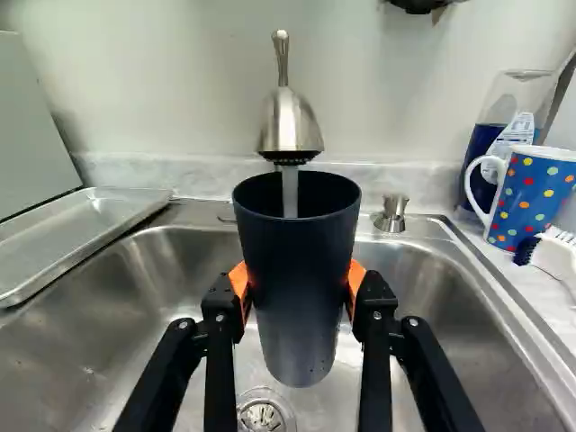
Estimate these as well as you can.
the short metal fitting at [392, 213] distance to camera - 36.5 cm
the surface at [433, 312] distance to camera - 31.8 cm
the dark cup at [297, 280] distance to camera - 11.5 cm
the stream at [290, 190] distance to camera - 16.2 cm
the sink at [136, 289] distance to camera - 38.2 cm
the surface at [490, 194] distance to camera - 33.3 cm
